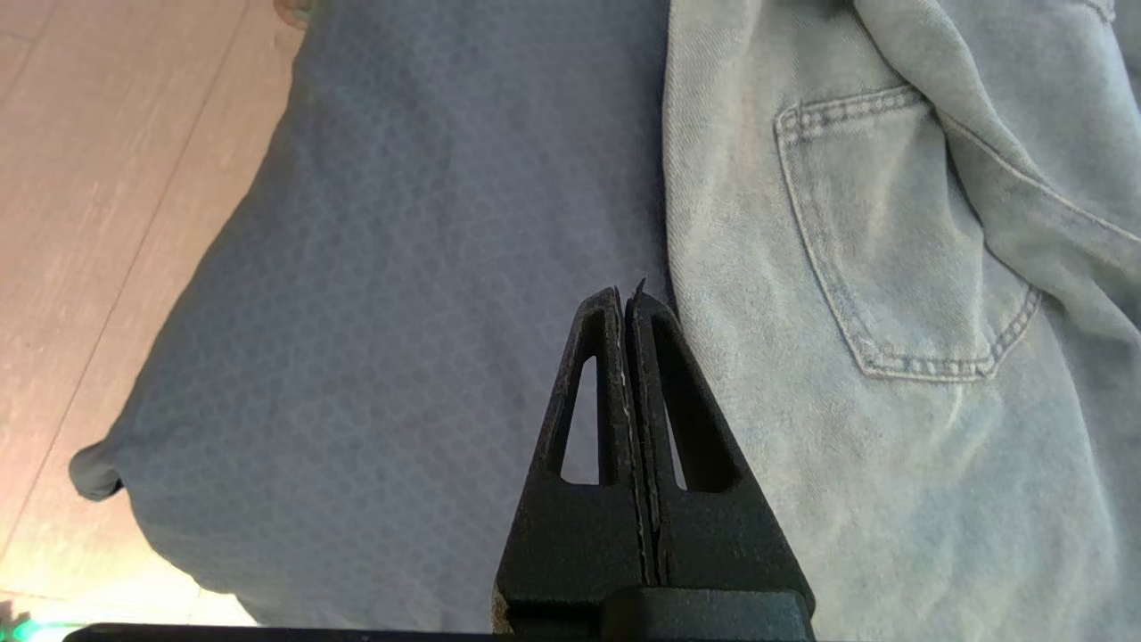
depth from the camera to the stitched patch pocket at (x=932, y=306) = 28.6cm
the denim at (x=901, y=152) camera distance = 27.7cm
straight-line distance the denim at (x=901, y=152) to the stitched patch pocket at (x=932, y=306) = 7.7cm
